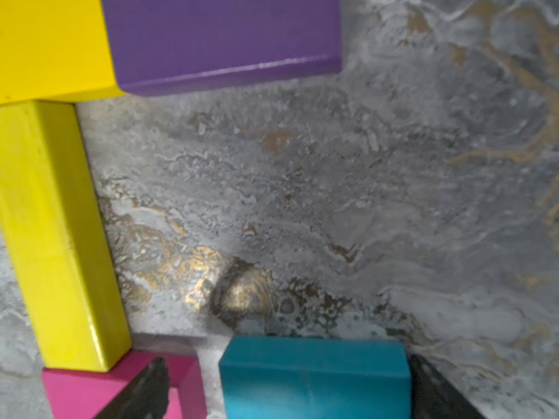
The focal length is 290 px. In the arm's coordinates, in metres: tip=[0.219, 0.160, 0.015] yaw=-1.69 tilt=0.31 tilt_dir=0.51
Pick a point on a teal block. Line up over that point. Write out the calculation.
Teal block: at (312, 393)
Spot straight below the gripper: (291, 374)
Gap right in the image ~ 0.008 m
Gap up in the image ~ 0.001 m
Image right, in the arm's axes = (cos(yaw), sin(yaw)) = (cos(-1.69), sin(-1.69)) = (-0.119, -0.993)
Image up, in the arm's axes = (-sin(yaw), cos(yaw)) = (0.993, -0.119)
Move = gap right * image right + gap up * image up = 0.008 * (-0.119, -0.993) + 0.001 * (0.993, -0.119) = (0.000, -0.008) m
Goal = tip + move = (0.219, 0.160) + (0.000, -0.008) = (0.219, 0.152) m
Distance to move = sqrt(0.000**2 + (-0.008)**2) = 0.008 m
Lined up before the move (within 0.02 m)? 0.008 < 0.02, so yes
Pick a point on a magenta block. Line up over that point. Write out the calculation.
Magenta block: at (80, 391)
Spot straight below the gripper: (291, 374)
Gap right in the image ~ -0.081 m
Gap up in the image ~ -0.018 m
Image right, in the arm's axes = (cos(yaw), sin(yaw)) = (cos(-1.69), sin(-1.69)) = (-0.119, -0.993)
Image up, in the arm's axes = (-sin(yaw), cos(yaw)) = (0.993, -0.119)
Move = gap right * image right + gap up * image up = -0.081 * (-0.119, -0.993) + (-0.018) * (0.993, -0.119) = (-0.008, 0.083) m
Goal = tip + move = (0.219, 0.160) + (-0.008, 0.083) = (0.211, 0.243) m
Distance to move = sqrt((-0.008)**2 + 0.083**2) = 0.083 m
Lined up before the move (within 0.02 m)? 0.083 >= 0.02, so no
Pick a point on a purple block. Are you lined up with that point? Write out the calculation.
Purple block: at (212, 23)
Spot straight below the gripper: (291, 374)
Gap right in the image ~ -0.019 m
Gap up in the image ~ 0.096 m
Image right, in the arm's axes = (cos(yaw), sin(yaw)) = (cos(-1.69), sin(-1.69)) = (-0.119, -0.993)
Image up, in the arm's axes = (-sin(yaw), cos(yaw)) = (0.993, -0.119)
Move = gap right * image right + gap up * image up = -0.019 * (-0.119, -0.993) + 0.096 * (0.993, -0.119) = (0.098, 0.007) m
Goal = tip + move = (0.219, 0.160) + (0.098, 0.007) = (0.317, 0.167) m
Distance to move = sqrt(0.098**2 + 0.007**2) = 0.098 m
Lined up (within 0.02 m)? 0.098 >= 0.02, so no
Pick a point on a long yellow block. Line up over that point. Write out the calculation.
Long yellow block: at (25, 137)
Spot straight below the gripper: (291, 374)
Gap right in the image ~ -0.084 m
Gap up in the image ~ 0.071 m
Image right, in the arm's axes = (cos(yaw), sin(yaw)) = (cos(-1.69), sin(-1.69)) = (-0.119, -0.993)
Image up, in the arm's axes = (-sin(yaw), cos(yaw)) = (0.993, -0.119)
Move = gap right * image right + gap up * image up = -0.084 * (-0.119, -0.993) + 0.071 * (0.993, -0.119) = (0.080, 0.075) m
Goal = tip + move = (0.219, 0.160) + (0.080, 0.075) = (0.299, 0.235) m
Distance to move = sqrt(0.080**2 + 0.075**2) = 0.110 m
Lined up before the move (within 0.02 m)? 0.110 >= 0.02, so no
